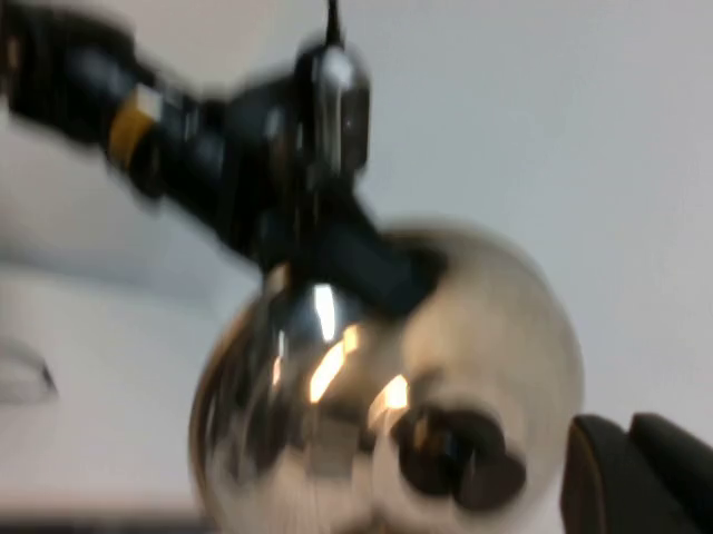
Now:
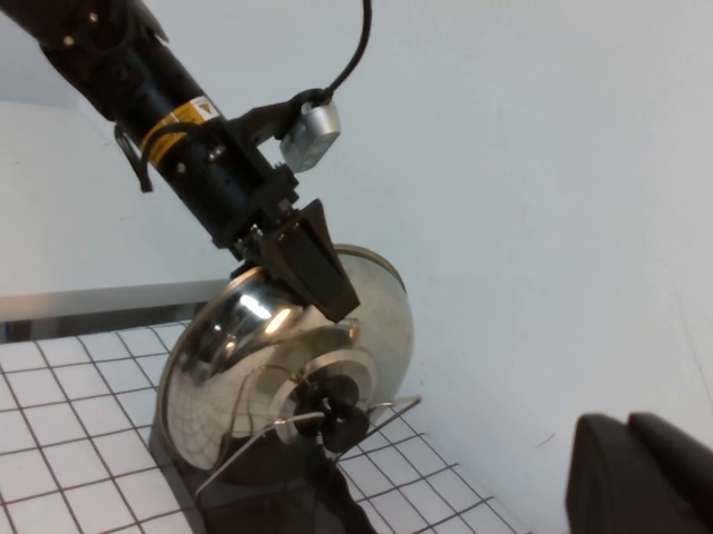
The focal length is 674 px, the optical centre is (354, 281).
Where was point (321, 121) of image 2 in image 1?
moved
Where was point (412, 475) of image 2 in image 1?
out of view
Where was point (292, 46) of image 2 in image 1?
hidden
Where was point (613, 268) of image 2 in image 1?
out of view
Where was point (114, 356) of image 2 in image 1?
out of view
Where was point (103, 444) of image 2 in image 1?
out of view
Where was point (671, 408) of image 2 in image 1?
out of view
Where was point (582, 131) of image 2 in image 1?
hidden
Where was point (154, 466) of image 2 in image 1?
out of view
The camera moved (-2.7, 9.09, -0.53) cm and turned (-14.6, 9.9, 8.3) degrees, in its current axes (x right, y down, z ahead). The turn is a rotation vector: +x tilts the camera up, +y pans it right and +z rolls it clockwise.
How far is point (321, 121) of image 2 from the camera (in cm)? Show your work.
In image 1: it moved, so can't triangulate
Depth by eye ≈ 44.9 cm
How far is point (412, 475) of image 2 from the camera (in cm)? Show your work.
In image 1: out of view, so can't triangulate
Depth by eye ≈ 66.8 cm
